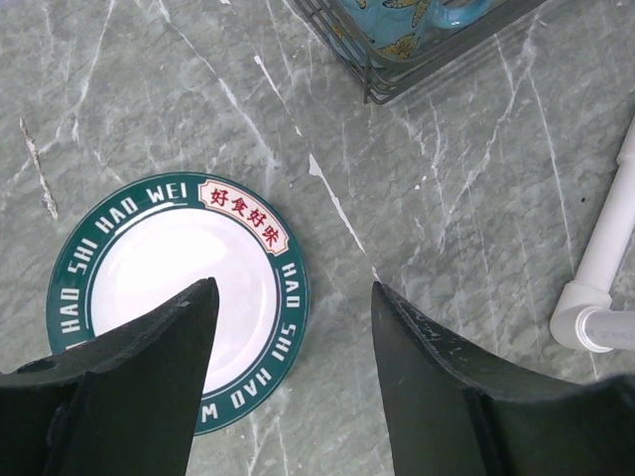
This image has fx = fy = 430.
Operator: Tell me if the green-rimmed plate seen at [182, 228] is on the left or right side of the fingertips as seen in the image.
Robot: Left.
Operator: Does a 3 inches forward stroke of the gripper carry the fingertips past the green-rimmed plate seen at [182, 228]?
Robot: No.
